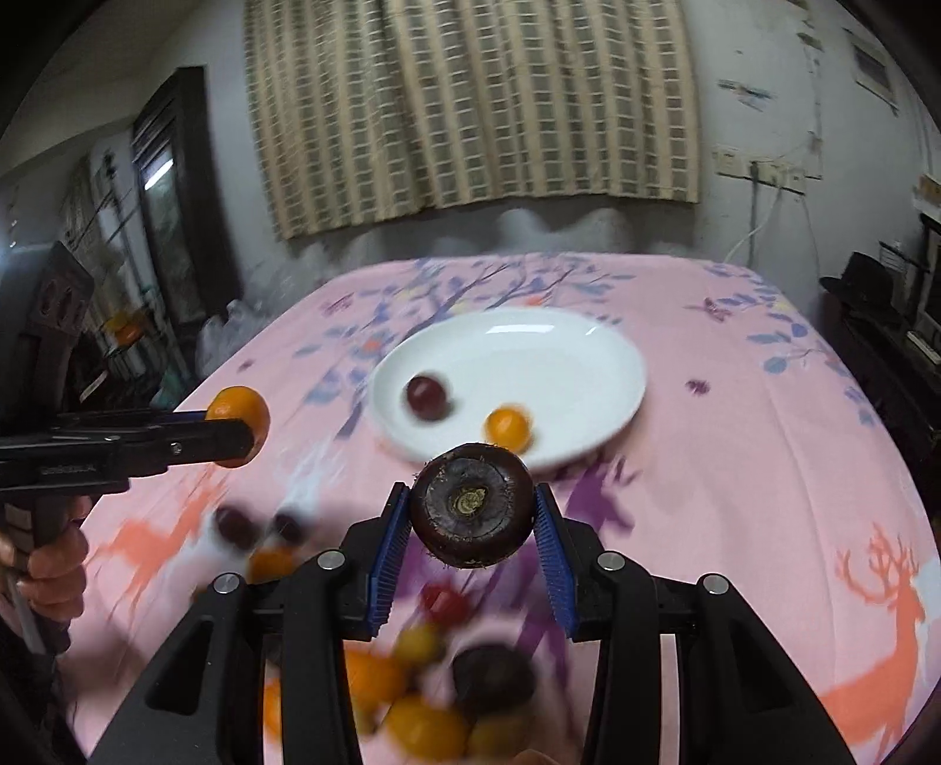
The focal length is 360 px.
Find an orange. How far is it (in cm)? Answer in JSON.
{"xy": [507, 423], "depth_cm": 26.2}
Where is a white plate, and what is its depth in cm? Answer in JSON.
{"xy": [566, 368], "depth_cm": 35.6}
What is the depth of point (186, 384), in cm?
168.9
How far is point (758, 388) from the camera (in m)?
0.280
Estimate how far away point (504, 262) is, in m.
0.626
